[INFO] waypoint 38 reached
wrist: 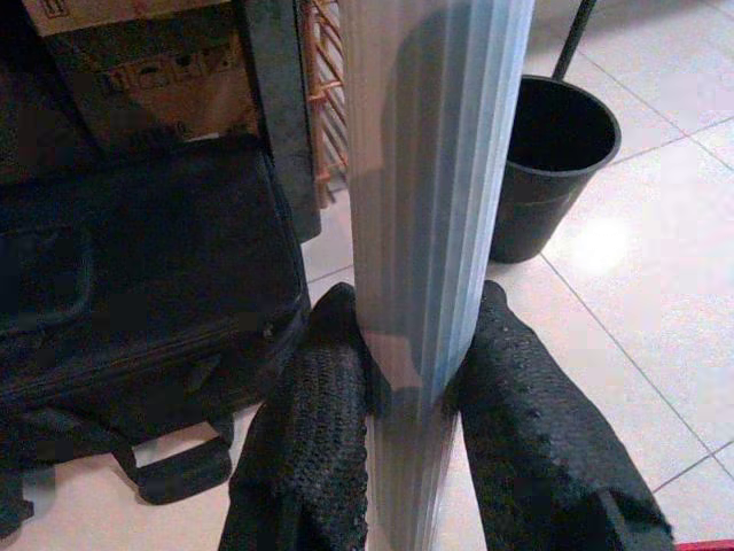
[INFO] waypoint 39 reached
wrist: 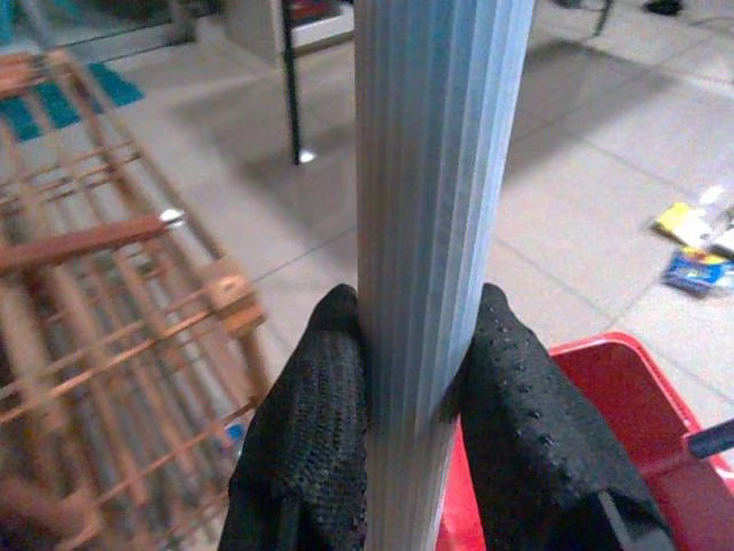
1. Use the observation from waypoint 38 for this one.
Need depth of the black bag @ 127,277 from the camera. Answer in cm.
About 61.8 cm from the camera.
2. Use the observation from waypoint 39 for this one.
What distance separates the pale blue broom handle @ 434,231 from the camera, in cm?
The camera is 6.5 cm from the pale blue broom handle @ 434,231.
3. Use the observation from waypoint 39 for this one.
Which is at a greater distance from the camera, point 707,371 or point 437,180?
The farther one is point 707,371.
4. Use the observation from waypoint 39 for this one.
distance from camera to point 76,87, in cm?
Its depth is about 68.9 cm.
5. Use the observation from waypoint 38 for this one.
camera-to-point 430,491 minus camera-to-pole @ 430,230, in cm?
It's 4.9 cm deeper.
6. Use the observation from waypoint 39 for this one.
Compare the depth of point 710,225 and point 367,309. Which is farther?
Point 710,225, by depth.
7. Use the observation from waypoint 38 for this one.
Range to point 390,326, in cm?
7.2 cm from the camera.
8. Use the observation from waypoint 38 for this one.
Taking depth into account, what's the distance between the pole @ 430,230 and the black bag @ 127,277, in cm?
Approximately 64.6 cm.
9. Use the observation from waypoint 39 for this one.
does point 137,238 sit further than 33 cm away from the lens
yes
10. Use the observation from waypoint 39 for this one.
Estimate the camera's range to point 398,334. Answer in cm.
I'd say 7.4 cm.
